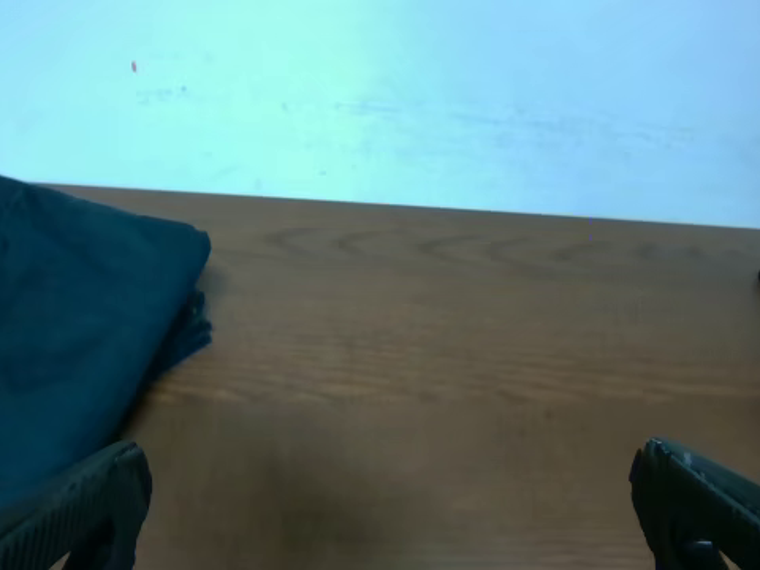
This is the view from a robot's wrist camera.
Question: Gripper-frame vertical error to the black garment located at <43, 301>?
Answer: Down 119 mm.

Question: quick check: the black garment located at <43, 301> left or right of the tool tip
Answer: Left.

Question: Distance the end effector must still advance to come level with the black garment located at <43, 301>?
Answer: 289 mm.

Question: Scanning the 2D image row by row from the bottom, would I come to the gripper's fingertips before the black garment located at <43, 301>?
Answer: Yes.

